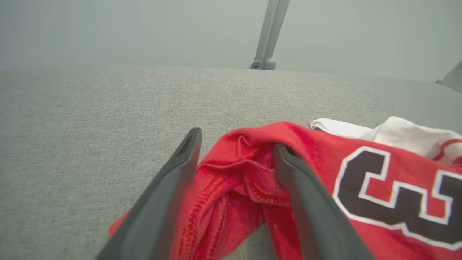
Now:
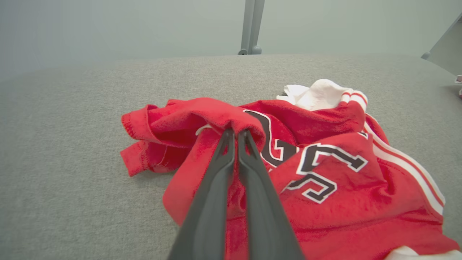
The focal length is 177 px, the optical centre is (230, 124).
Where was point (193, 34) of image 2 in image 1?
[205, 41]
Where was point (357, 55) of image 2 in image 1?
[390, 80]
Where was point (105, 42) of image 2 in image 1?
[105, 40]
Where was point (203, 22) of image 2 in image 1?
[217, 28]
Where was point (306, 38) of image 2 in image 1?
[324, 55]
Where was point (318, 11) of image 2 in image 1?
[340, 28]
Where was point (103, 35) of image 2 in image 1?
[103, 33]
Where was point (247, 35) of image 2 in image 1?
[262, 46]
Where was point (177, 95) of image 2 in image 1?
[193, 122]
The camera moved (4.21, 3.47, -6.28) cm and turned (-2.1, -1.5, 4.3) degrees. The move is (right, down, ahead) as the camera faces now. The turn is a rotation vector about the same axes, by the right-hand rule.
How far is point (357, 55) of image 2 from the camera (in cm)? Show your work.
In image 1: (390, 80)
Lens distortion: too large to triangulate
Depth by eye ≈ 43.1 cm
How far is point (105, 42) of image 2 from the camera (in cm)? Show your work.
In image 1: (105, 40)
Lens distortion: small
Corrected for the turn = (105, 40) rotated by (2.1, 1.5, -4.3) degrees = (104, 43)
Parallax in x = 104 - 105 = -1 px, too small to triangulate
Depth by eye ≈ 54.6 cm
